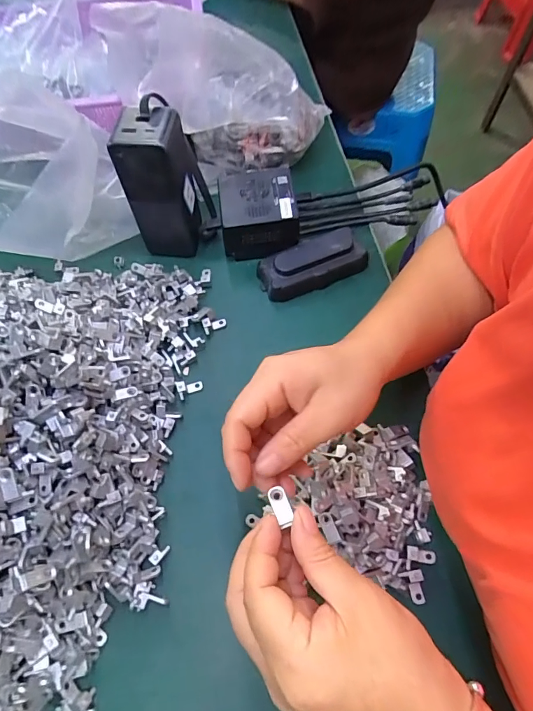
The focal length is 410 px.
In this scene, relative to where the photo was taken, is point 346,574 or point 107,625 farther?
point 107,625

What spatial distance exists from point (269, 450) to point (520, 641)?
16.2 cm

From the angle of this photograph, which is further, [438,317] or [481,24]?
[481,24]

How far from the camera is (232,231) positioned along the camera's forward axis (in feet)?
1.37

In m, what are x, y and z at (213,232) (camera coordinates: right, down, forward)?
(-0.059, -0.130, 0.453)

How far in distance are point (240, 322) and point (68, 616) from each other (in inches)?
11.27

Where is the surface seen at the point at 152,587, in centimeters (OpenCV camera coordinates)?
(-8.8, 17.8, 29.2)

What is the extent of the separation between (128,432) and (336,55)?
69.9 cm

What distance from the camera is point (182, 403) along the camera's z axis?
369 mm

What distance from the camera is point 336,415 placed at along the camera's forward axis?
240mm

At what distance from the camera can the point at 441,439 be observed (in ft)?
0.89

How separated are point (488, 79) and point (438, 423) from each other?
1.69 m

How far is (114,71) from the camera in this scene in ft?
1.71

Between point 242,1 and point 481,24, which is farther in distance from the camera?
point 481,24

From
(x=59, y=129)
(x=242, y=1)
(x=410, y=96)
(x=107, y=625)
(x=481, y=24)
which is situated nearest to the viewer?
(x=107, y=625)

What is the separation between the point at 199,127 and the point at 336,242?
0.17 metres

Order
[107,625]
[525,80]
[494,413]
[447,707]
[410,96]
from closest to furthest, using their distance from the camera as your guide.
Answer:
[447,707] < [494,413] < [107,625] < [410,96] < [525,80]

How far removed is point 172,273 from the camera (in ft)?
1.41

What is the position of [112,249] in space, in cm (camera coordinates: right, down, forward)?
(-16.8, -11.3, 44.7)

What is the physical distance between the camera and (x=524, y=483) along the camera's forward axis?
0.21m

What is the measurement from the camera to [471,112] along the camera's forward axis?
5.084 ft

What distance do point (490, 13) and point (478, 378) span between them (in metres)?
1.79

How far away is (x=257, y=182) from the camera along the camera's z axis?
17.08 inches
